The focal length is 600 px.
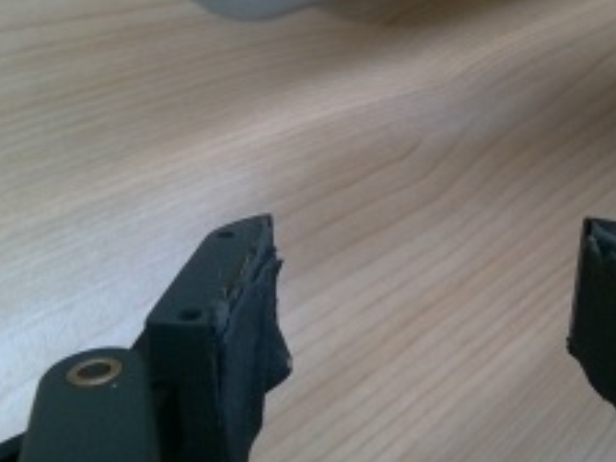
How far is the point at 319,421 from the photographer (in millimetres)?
164

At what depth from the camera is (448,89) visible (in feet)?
0.762

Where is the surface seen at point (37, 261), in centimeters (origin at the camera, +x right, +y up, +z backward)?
(-7.0, -0.8, -16.2)

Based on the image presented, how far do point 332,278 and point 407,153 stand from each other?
0.058 metres

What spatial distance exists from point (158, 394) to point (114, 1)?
167 mm

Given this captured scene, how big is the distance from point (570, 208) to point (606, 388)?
148mm

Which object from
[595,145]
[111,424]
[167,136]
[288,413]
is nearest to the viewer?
[111,424]

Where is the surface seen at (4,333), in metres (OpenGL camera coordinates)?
(-0.074, -0.025, -0.153)

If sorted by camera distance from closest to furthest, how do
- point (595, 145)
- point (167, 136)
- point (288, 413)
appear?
point (288, 413) < point (167, 136) < point (595, 145)

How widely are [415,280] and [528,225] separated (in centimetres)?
5.5

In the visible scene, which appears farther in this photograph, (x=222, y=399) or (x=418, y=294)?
(x=418, y=294)

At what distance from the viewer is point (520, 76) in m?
0.249

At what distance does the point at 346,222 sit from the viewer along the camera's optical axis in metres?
0.193

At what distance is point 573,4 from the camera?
0.282 m

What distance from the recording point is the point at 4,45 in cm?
18.6

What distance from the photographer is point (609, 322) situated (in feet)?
0.293

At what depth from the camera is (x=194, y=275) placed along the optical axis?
87mm

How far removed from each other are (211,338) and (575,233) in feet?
0.608

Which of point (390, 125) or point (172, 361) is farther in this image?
point (390, 125)

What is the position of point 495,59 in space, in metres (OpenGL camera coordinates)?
(0.079, 0.072, -0.248)

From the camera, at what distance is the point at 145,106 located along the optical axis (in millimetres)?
191

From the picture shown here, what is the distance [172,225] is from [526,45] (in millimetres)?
176

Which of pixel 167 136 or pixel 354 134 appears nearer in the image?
pixel 167 136
